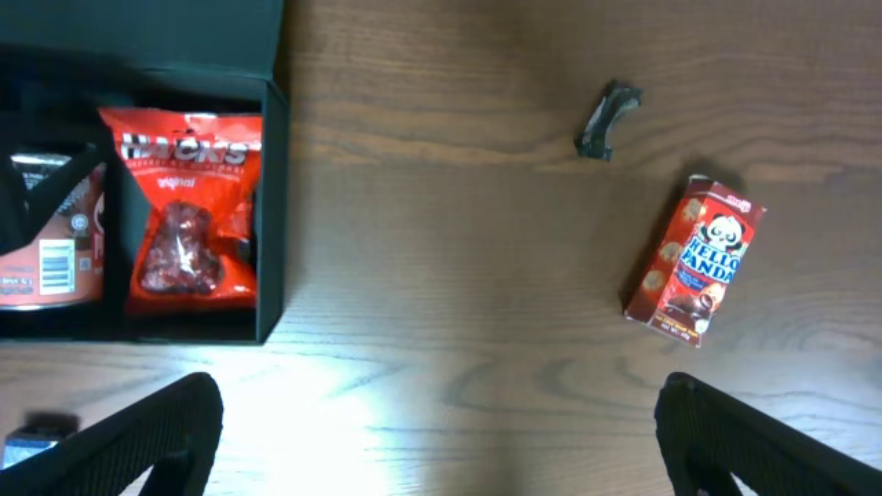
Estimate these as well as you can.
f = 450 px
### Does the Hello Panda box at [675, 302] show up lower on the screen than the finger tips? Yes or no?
no

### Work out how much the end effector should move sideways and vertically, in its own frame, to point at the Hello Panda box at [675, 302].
21.3 centimetres to the right / 14.1 centimetres down

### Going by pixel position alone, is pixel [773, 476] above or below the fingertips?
below

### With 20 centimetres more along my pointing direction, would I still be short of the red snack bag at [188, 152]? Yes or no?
yes

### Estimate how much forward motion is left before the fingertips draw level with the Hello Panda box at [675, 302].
27.3 centimetres

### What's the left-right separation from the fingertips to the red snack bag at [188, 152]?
18.1 centimetres to the left

